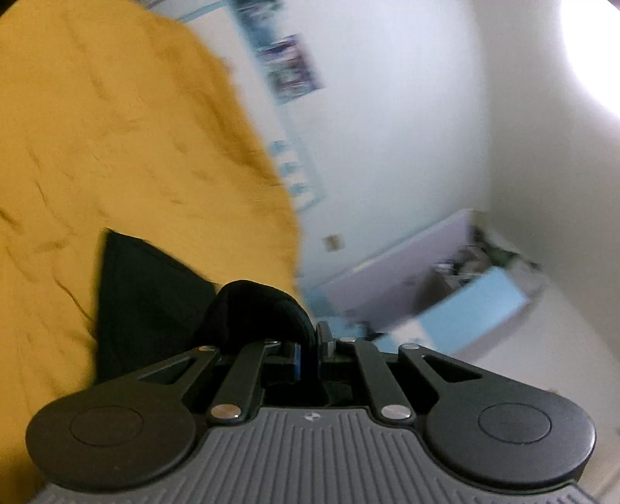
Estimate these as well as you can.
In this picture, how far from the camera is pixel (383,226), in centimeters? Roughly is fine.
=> 250 centimeters
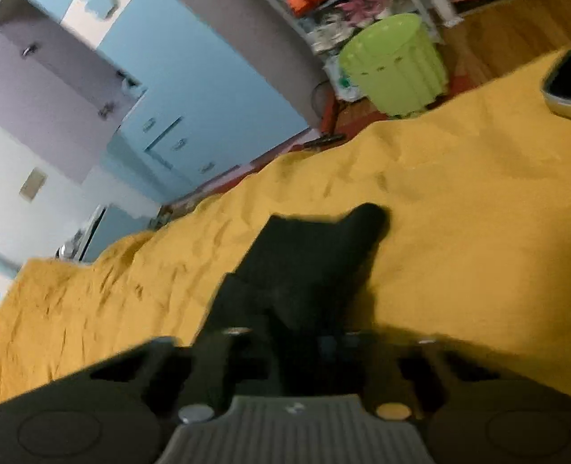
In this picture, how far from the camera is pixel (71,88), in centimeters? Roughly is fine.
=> 125 centimeters
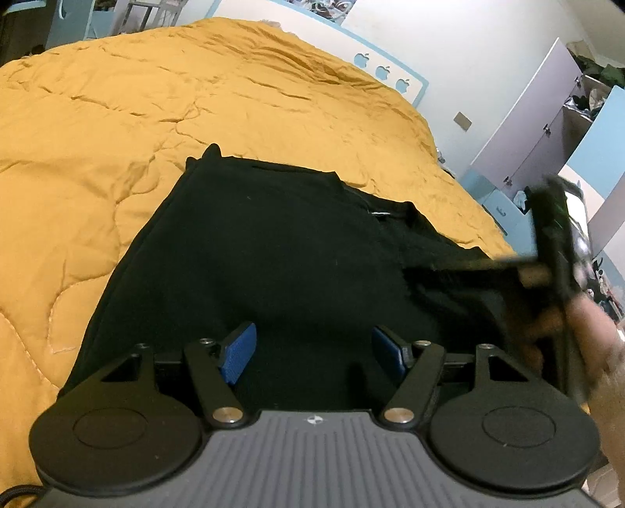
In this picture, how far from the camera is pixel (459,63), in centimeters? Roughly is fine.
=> 162 centimeters
